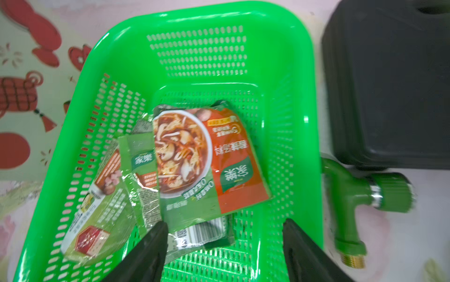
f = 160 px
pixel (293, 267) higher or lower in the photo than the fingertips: lower
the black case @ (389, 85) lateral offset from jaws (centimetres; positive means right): +16
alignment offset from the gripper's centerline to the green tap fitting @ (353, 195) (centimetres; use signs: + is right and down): +14, +4
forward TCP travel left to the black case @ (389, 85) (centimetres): 10
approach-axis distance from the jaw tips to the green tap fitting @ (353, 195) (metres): 0.07
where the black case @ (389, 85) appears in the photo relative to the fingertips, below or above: above
